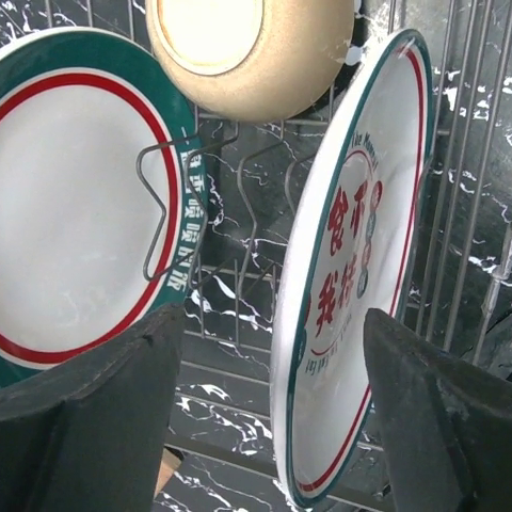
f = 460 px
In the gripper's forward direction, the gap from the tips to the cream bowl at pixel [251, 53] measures 0.13 meters.
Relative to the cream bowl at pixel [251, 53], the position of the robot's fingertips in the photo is lower.
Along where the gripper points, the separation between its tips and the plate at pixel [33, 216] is 0.08 meters.
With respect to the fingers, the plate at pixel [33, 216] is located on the left.
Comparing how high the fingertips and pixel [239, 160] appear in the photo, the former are lower.
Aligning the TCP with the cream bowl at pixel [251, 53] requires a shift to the left.
